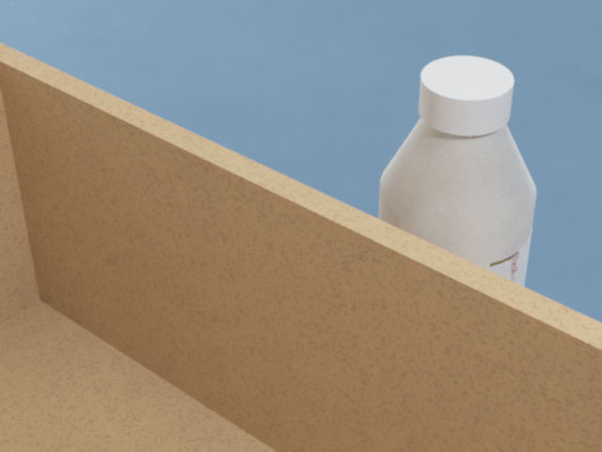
[request] Is the spot at pixel (183, 121) nearer to the camera than the spot at pixel (480, 222), or the other way round? Format: JSON
[reply] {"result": "spot at pixel (480, 222)"}
[request] How far away does the spot at pixel (157, 242) sit from the point where this was shot in m? Format: JSON
[reply] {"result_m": 0.407}
[request] the spot at pixel (378, 262) further than 0.2 metres from cam
Format: JSON
[reply] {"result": true}
